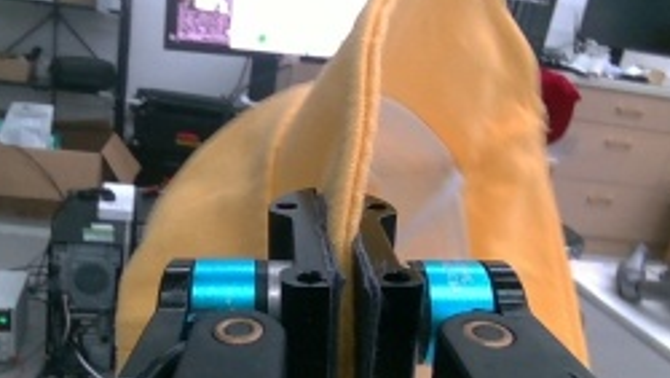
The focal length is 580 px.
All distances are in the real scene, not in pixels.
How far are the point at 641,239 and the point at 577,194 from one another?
48.6cm

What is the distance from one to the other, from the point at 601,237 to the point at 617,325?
2.766 ft

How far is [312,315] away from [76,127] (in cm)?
252.1

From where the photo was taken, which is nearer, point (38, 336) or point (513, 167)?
point (513, 167)

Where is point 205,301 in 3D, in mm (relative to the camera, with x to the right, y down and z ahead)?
(-19, 16, 81)

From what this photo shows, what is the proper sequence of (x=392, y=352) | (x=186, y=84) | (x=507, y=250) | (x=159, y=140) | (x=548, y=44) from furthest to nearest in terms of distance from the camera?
1. (x=548, y=44)
2. (x=186, y=84)
3. (x=159, y=140)
4. (x=507, y=250)
5. (x=392, y=352)

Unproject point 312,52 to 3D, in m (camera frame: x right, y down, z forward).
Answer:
(-0.067, -0.371, 1.600)

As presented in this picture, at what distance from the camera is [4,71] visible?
242.0 cm

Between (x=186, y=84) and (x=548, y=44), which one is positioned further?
(x=548, y=44)

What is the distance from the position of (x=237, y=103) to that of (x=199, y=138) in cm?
101.7

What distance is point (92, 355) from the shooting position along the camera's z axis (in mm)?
1320

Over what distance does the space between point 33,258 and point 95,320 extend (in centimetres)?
71.0

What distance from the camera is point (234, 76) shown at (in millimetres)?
2907

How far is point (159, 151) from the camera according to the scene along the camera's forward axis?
8.450 ft

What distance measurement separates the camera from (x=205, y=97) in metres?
2.626

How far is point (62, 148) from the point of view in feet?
7.262

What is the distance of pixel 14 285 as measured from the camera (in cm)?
141.8

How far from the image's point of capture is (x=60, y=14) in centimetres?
266.3

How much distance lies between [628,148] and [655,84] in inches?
18.76

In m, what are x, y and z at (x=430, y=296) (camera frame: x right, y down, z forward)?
(0.013, 0.015, 0.084)

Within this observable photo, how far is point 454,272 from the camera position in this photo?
8.6 cm

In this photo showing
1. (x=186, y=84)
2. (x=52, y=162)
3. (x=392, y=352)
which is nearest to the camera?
(x=392, y=352)
